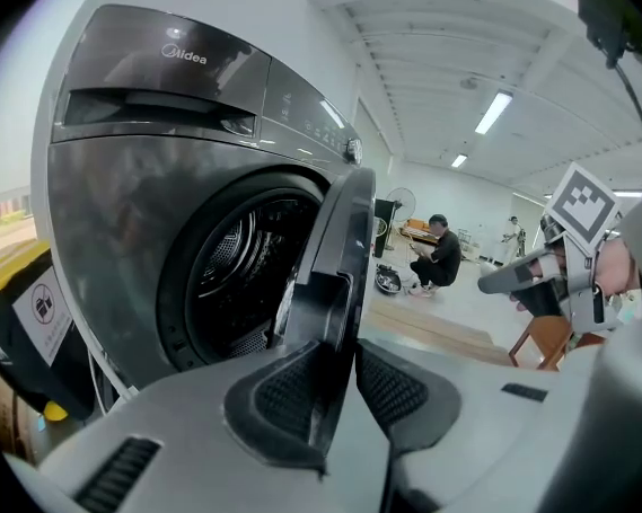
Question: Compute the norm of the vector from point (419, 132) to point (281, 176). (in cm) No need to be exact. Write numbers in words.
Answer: Four hundred fifty-nine centimetres

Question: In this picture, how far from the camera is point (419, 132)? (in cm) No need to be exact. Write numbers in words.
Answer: Three hundred eight centimetres

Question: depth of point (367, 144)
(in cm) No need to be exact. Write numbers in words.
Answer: Two hundred sixty-nine centimetres

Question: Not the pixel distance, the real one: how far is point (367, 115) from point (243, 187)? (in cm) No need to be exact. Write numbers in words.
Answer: Three hundred twenty-eight centimetres

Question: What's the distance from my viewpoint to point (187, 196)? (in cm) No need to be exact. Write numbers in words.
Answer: Fourteen centimetres

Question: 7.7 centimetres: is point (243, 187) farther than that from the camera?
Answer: Yes

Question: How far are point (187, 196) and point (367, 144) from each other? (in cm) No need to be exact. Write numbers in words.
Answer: Three hundred thirty-five centimetres

